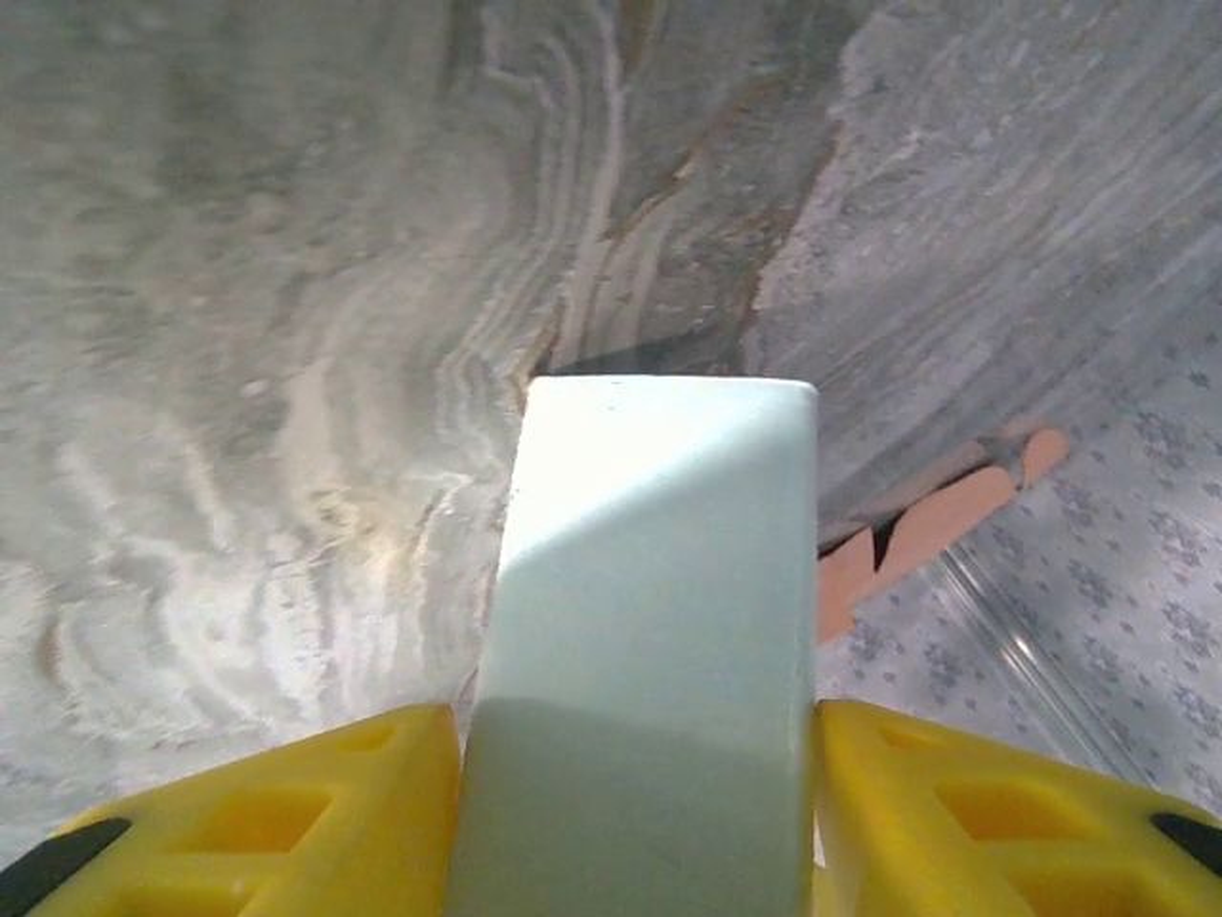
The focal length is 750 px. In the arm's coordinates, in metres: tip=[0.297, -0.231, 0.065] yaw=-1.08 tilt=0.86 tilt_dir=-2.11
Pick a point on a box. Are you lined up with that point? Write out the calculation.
Box: pixel (650, 593)
Spot straight below the gripper: (451, 426)
Error right in the image: about 0.010 m
Error up in the image: about 0.013 m (as if seen from straight overhead; perspective puts the point's pixel below the landing spot)
Image right, in the arm's axes = (cos(yaw), sin(yaw)) = (cos(-1.08), sin(-1.08)) = (0.471, -0.882)
Image up, in the arm's axes = (-sin(yaw), cos(yaw)) = (0.882, 0.471)
Move = error right * image right + error up * image up = 0.010 * (0.471, -0.882) + 0.013 * (0.882, 0.471) = (0.016, -0.003) m
Goal = tip + move = (0.297, -0.231) + (0.016, -0.003) = (0.313, -0.234) m
Distance to move = sqrt(0.016^2 + (-0.003)^2) = 0.016 m
Lined up (within 0.02 m)? 0.016 < 0.02, so yes
